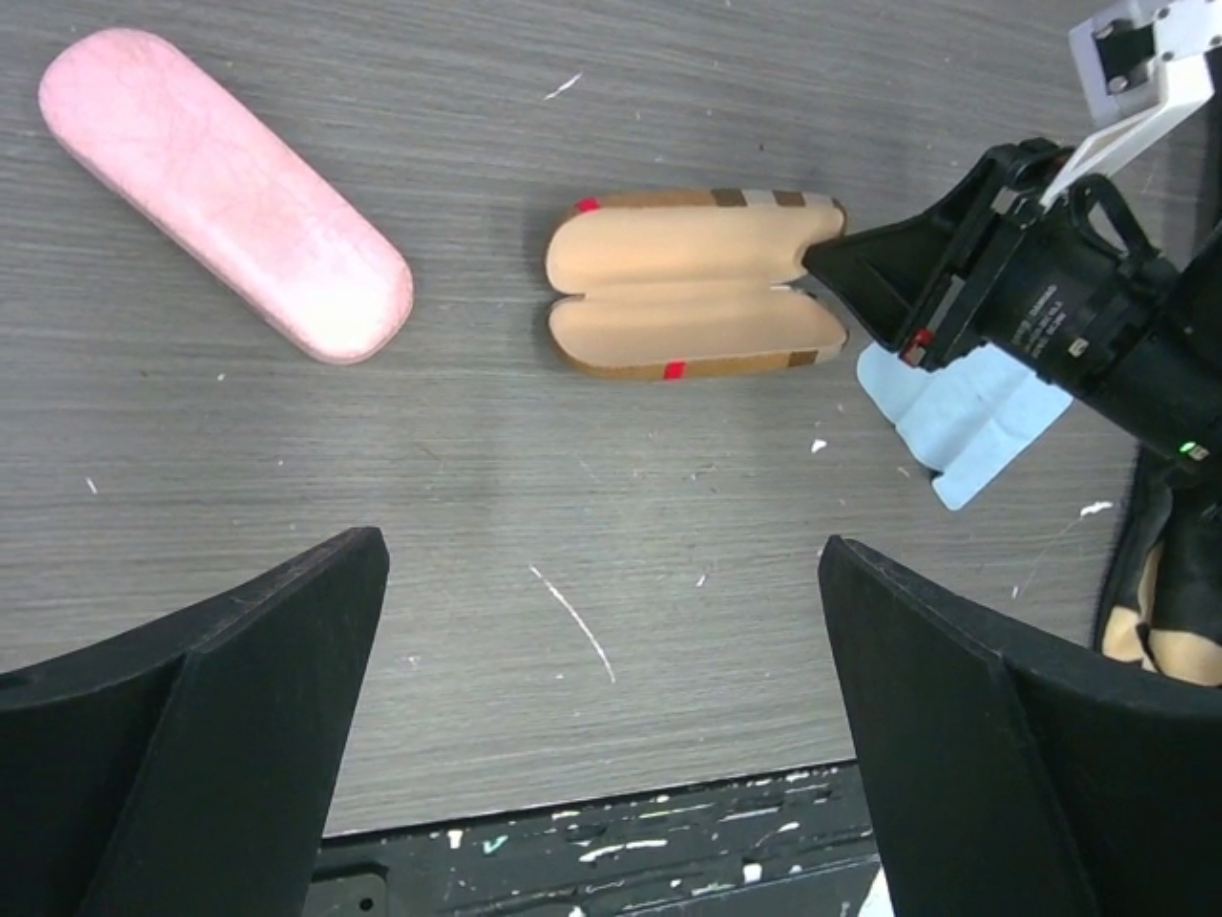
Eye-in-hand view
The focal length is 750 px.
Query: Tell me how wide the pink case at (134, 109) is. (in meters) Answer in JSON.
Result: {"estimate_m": 0.059}
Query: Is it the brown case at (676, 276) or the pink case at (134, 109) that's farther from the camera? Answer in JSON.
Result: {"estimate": "brown case"}
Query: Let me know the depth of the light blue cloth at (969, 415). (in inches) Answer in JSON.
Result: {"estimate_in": 18.9}
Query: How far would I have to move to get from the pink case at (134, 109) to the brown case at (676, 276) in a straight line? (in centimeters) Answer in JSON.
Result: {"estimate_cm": 24.8}
